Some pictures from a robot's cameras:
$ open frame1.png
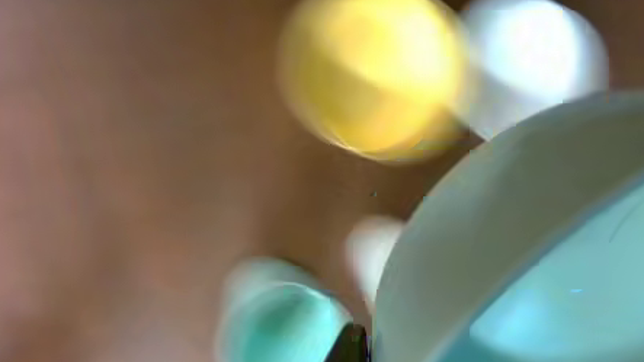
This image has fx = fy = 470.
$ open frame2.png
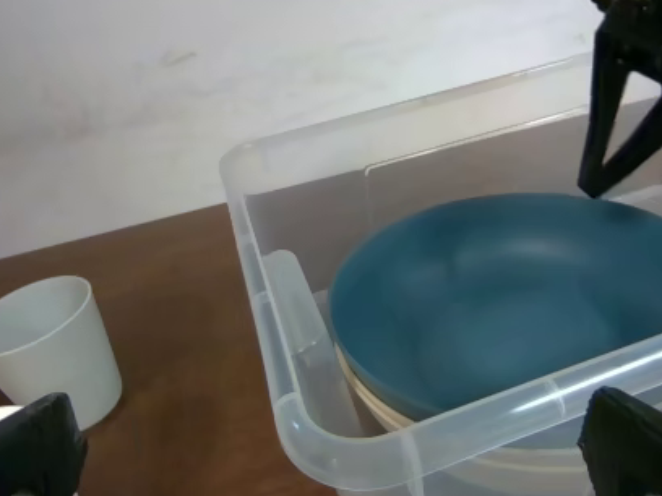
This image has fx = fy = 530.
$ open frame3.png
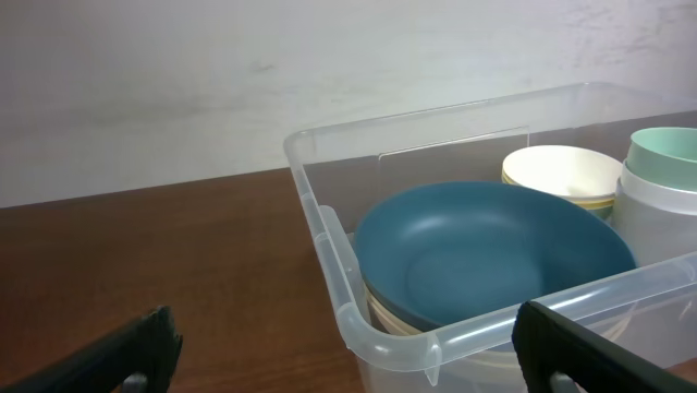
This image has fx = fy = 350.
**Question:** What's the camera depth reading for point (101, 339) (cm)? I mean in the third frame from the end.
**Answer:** 36.7

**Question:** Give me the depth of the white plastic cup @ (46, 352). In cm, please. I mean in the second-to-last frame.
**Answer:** 30.3

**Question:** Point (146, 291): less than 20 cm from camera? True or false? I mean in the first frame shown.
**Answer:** false

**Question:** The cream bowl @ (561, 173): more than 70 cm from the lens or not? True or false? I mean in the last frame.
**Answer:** false

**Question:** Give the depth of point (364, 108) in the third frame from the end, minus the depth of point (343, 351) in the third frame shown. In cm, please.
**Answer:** 8.1

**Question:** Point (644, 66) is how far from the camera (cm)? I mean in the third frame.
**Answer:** 62.8

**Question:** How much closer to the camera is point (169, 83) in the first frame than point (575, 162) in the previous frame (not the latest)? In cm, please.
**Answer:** 7.2

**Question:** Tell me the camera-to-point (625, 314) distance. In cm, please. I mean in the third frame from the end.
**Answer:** 12.2

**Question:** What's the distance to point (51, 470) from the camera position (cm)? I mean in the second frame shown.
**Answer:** 8.7

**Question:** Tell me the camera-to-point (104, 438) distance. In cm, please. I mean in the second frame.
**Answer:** 33.7

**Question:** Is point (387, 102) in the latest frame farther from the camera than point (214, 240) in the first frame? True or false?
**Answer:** true

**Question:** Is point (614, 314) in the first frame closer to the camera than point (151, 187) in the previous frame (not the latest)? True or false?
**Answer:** true

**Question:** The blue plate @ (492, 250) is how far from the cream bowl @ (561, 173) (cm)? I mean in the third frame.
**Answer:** 15.7

